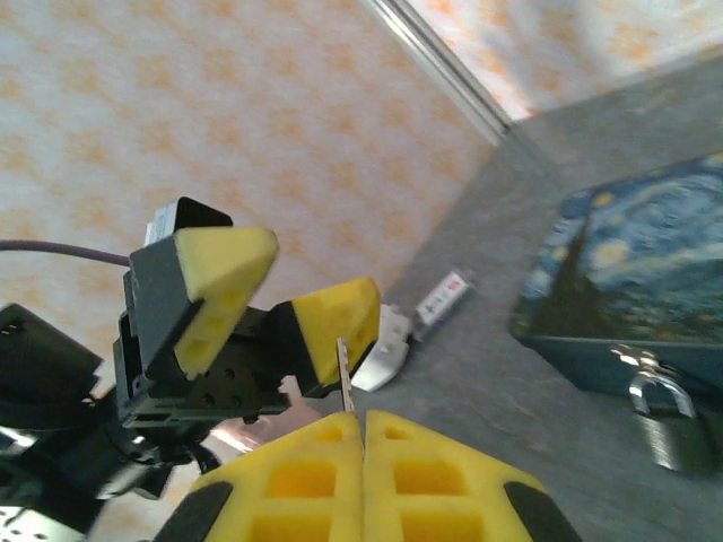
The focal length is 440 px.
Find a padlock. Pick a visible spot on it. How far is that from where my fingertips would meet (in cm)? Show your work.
Where the fingertips would meet: at (367, 433), depth: about 9.3 cm
Padlock: at (679, 439), depth: about 22.6 cm
Ahead = object depth - fingertip depth = 22.6 - 9.3 = 13.3 cm
Right of the fingertips: about 16.2 cm
Down from the fingertips: about 5.4 cm
Distance = sqrt(ahead^2 + right^2 + down^2) = sqrt(13.3^2 + 16.2^2 + 5.4^2) = 21.6 cm
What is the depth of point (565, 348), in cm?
26.2
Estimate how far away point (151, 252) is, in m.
0.19
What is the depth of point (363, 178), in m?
0.74
